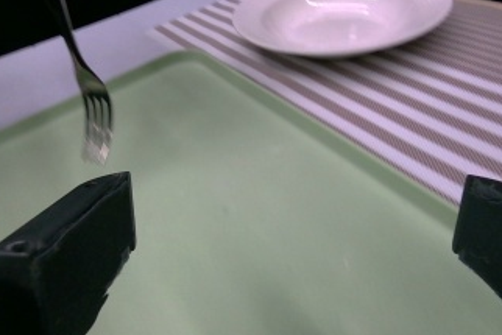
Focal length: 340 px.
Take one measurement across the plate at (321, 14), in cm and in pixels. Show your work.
Real size ≈ 19.9 cm
Edge pixels: (234, 14), (448, 14)
Apparent size = 448 - 234 = 214 px
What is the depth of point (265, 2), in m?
0.382
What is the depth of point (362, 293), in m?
0.166
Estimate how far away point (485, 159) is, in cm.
21.6
